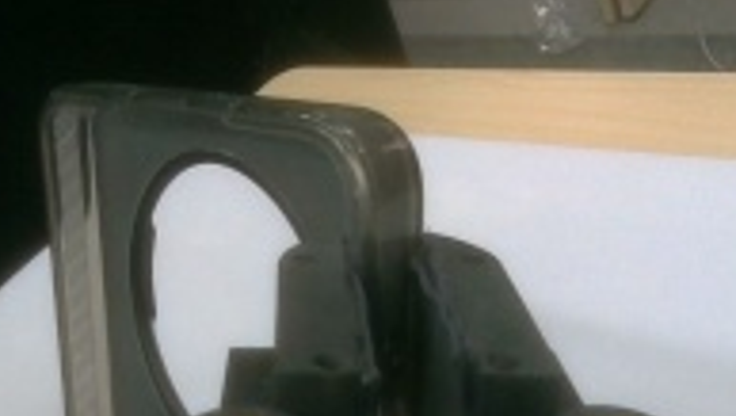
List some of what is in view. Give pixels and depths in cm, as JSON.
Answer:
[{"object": "case", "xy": [108, 284], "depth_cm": 15.6}]

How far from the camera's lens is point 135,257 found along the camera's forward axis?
151 mm

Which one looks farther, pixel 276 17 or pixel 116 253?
pixel 276 17

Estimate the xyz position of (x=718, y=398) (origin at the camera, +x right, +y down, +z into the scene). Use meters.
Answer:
(0.117, 0.065, 0.285)

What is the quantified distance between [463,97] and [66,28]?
0.960 meters

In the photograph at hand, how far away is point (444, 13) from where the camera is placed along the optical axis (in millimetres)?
2160

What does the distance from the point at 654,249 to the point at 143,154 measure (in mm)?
262

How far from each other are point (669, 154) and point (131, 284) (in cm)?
33.4

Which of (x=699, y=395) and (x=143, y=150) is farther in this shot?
(x=699, y=395)

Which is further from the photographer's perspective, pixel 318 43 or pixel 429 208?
pixel 318 43

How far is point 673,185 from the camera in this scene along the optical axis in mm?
377

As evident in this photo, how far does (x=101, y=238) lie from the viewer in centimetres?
15.4

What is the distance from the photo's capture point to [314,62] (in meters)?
1.605

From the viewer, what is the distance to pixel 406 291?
0.368 ft

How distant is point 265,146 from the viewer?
0.122 metres

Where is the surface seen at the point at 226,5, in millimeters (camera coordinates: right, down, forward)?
(-263, -372, 1532)

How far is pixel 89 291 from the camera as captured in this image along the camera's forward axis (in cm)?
15.7

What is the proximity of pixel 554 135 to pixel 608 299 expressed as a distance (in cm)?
15.1
